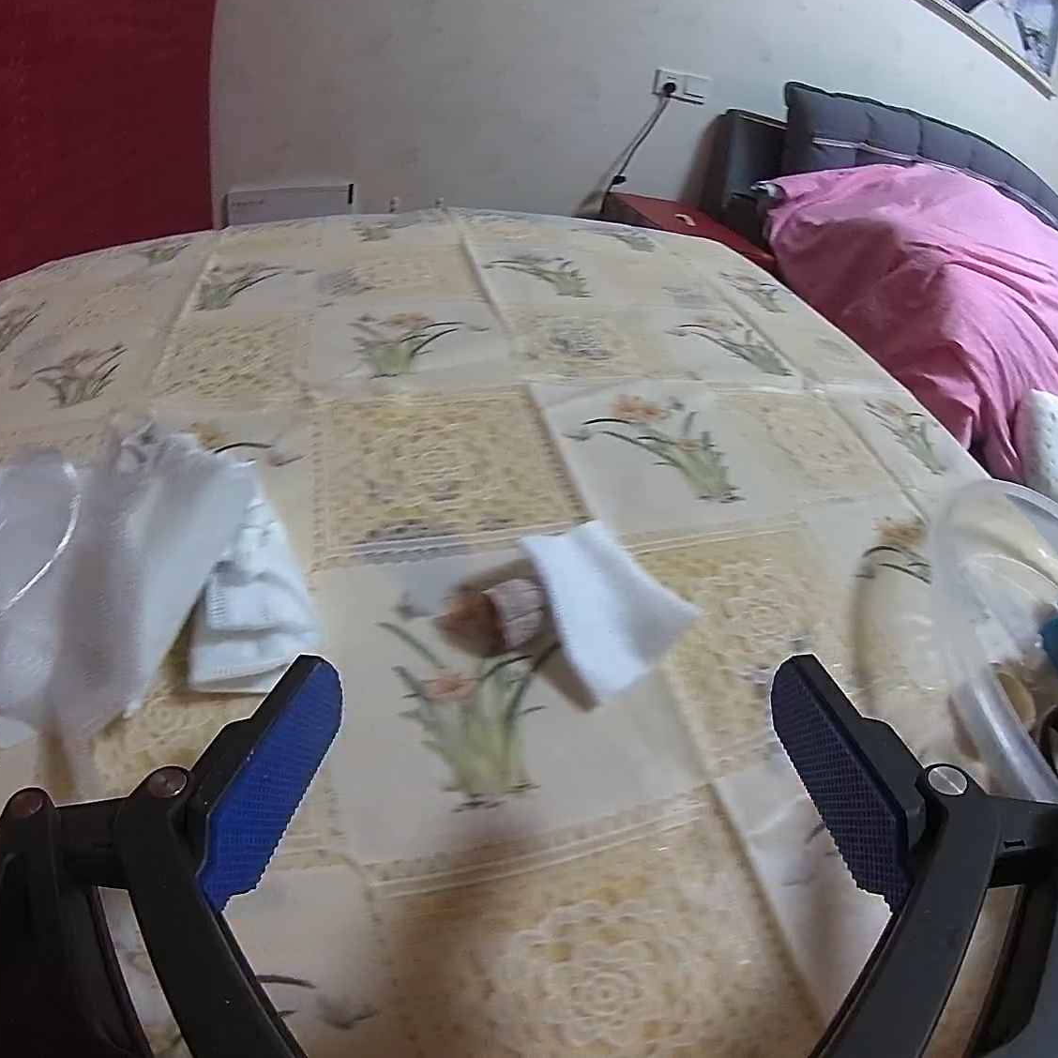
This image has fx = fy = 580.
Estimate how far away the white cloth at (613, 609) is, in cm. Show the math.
Real size ~ 5.4 cm
Edges: (559, 534), (653, 664)
Size in the image = sqrt((653 - 559)**2 + (664 - 534)**2) = 160 px
Depth = focal length * real size / size in the image = 580 * 5.4 / 160 = 19.6 cm
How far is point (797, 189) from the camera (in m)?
1.330
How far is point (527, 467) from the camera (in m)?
0.243
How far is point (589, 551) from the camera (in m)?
0.204
